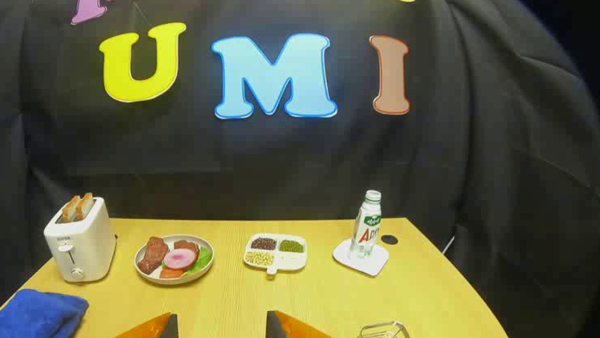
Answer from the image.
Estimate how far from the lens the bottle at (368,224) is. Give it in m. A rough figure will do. About 0.64 m
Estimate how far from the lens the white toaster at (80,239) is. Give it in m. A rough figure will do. About 0.40 m
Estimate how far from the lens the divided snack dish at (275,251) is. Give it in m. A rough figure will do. About 0.66 m
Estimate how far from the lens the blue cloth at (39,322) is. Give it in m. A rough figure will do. About 0.20 m
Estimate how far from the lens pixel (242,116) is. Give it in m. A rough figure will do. About 0.81 m
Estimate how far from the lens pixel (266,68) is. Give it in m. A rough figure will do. About 0.78 m
